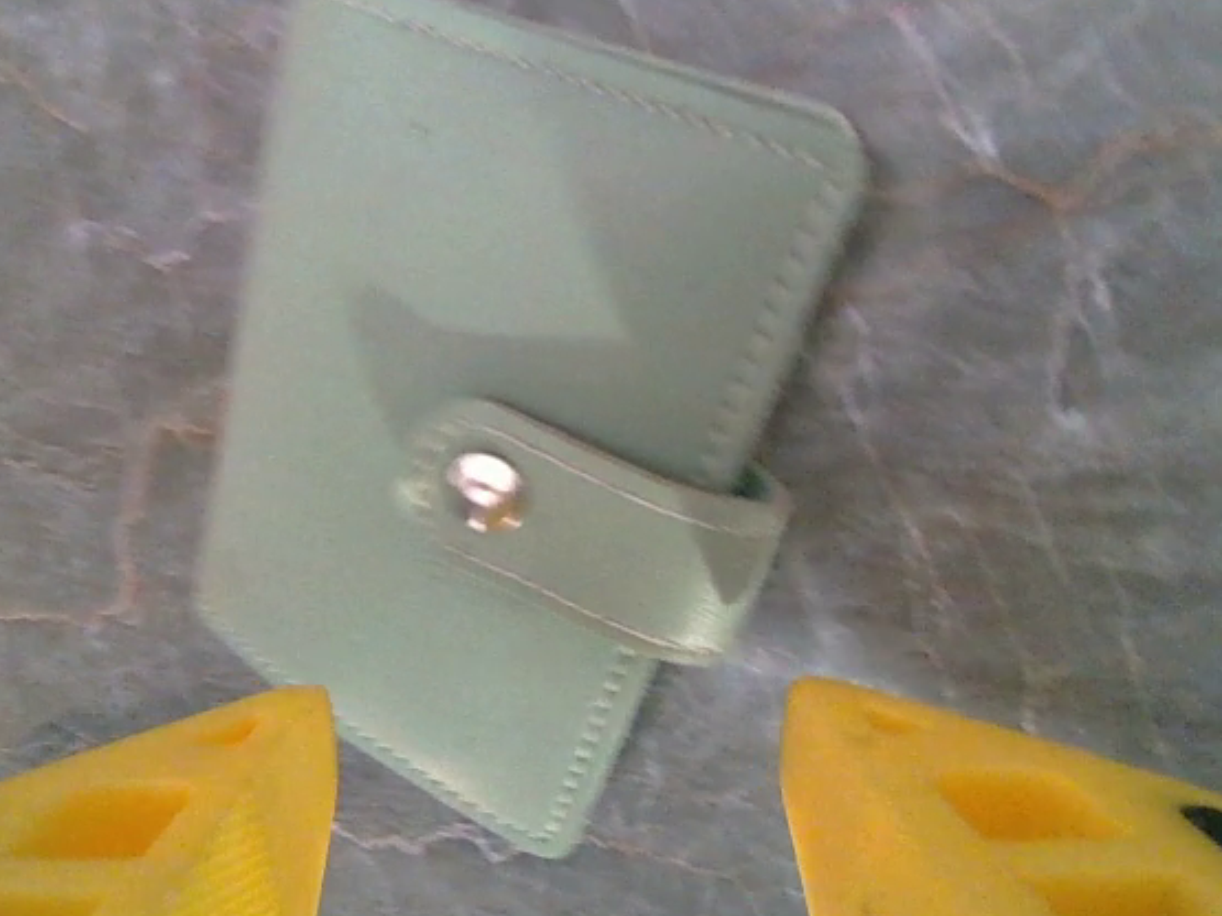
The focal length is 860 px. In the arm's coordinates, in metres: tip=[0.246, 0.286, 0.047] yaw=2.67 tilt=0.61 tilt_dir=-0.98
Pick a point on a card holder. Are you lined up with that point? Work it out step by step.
Card holder: at (544, 249)
Spot straight below the gripper: (629, 652)
Offset right in the picture ≈ -0.016 m
Offset up in the picture ≈ 0.050 m
Picture right, in the arm's axes = (cos(yaw), sin(yaw)) = (cos(2.67), sin(2.67)) = (-0.891, 0.454)
Picture up, in the arm's axes = (-sin(yaw), cos(yaw)) = (-0.454, -0.891)
Move = offset right × picture right + offset up × picture up = -0.016 × (-0.891, 0.454) + 0.050 × (-0.454, -0.891) = (-0.008, -0.052) m
Goal = tip + move = (0.246, 0.286) + (-0.008, -0.052) = (0.238, 0.234) m
Length of the move = √((-0.008)² + (-0.052)²) = 0.053 m
Lined up (within 0.02 m)? 0.053 ≥ 0.02, so no
